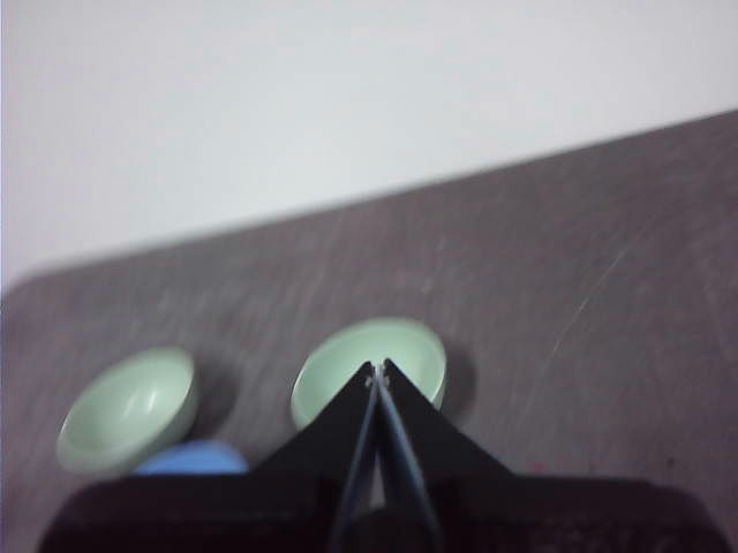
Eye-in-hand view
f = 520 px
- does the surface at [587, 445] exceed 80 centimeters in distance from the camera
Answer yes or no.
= No
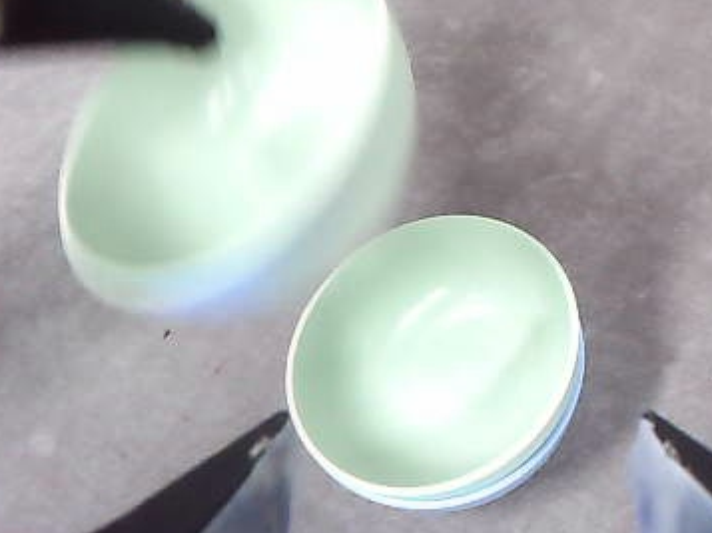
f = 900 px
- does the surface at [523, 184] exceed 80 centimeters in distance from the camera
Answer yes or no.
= No
